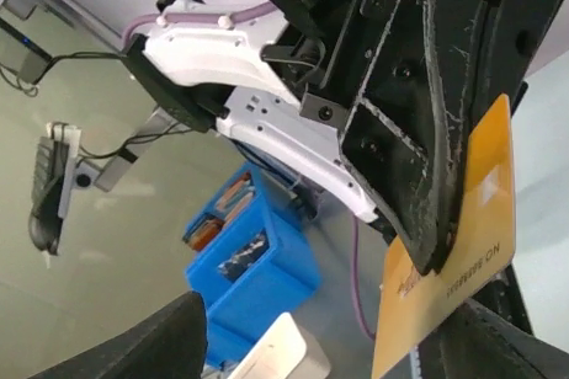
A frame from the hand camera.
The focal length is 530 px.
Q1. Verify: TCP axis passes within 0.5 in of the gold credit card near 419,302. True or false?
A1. False.

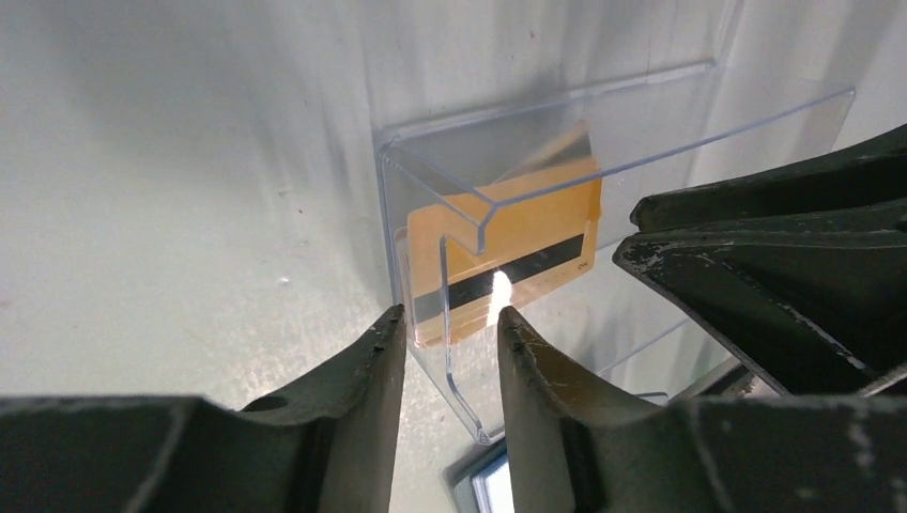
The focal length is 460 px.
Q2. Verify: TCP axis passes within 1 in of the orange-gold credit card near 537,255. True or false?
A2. False.

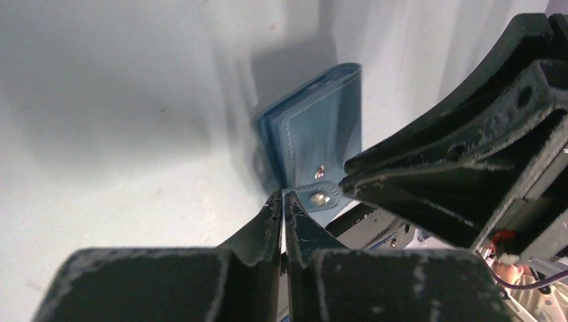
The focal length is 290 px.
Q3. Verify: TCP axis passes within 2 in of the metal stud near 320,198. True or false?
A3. True.

